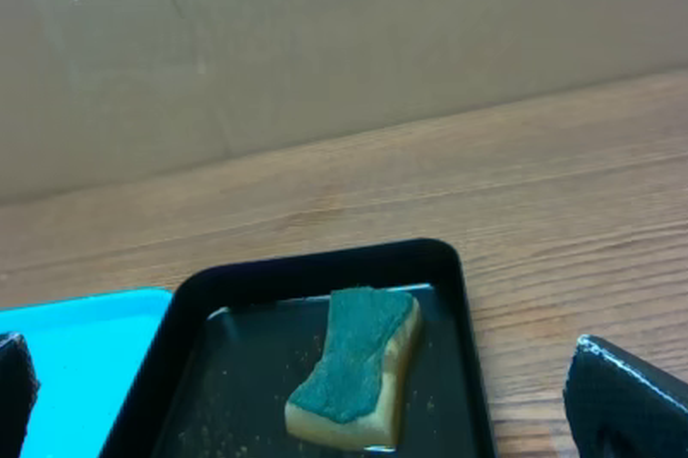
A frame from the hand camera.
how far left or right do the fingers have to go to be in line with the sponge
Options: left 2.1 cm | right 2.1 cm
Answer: right 2.1 cm
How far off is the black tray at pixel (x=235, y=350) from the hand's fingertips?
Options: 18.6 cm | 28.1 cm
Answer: 28.1 cm
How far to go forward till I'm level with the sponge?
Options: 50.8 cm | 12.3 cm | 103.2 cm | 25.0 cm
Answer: 12.3 cm
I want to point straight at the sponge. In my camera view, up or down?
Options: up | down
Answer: down
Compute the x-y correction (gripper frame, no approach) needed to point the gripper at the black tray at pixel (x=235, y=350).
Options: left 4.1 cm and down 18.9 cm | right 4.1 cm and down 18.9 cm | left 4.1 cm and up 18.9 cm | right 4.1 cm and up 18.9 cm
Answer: left 4.1 cm and down 18.9 cm
